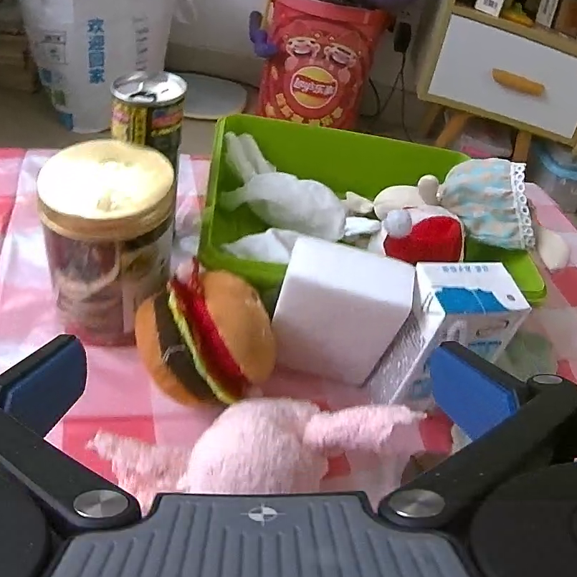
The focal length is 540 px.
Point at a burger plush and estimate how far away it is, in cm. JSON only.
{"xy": [205, 341], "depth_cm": 27.1}
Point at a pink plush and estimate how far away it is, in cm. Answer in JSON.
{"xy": [264, 445], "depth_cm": 23.8}
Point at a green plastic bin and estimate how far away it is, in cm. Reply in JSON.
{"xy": [360, 163], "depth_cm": 50.3}
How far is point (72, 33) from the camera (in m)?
1.013
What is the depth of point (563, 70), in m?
0.976
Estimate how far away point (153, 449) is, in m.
0.260
